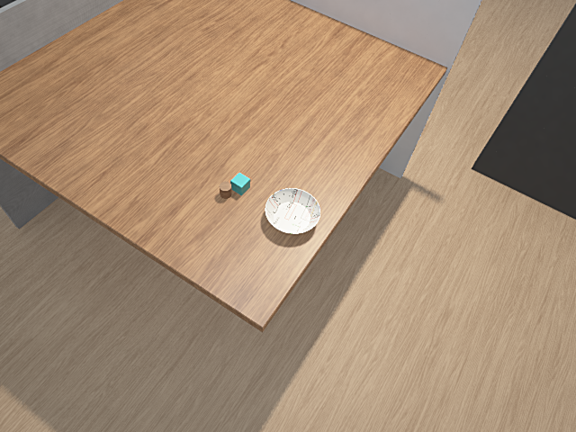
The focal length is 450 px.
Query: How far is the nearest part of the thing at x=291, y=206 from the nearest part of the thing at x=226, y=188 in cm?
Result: 10.3 cm
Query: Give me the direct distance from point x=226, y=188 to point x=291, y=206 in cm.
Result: 17.6 cm
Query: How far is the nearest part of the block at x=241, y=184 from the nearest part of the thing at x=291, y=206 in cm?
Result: 7.5 cm
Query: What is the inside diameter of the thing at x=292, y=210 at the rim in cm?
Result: 13.9 cm
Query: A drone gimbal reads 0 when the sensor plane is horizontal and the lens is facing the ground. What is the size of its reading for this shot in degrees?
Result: 35 degrees
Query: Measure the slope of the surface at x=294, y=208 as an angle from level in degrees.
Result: 0 degrees
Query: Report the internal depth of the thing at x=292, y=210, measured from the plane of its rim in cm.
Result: 3.0 cm
